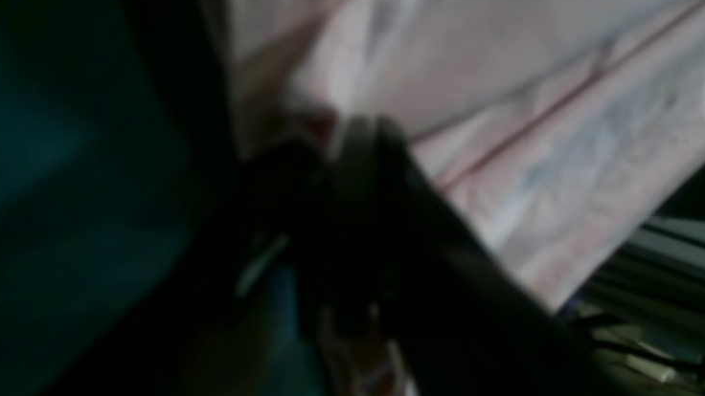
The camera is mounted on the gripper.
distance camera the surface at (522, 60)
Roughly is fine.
0.15 meters.
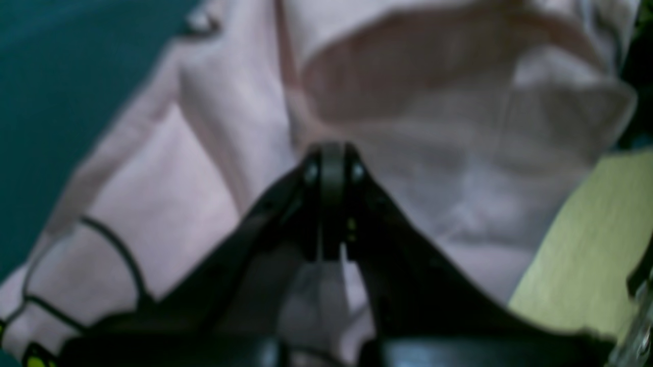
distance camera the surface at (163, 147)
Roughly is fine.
0.12 meters.
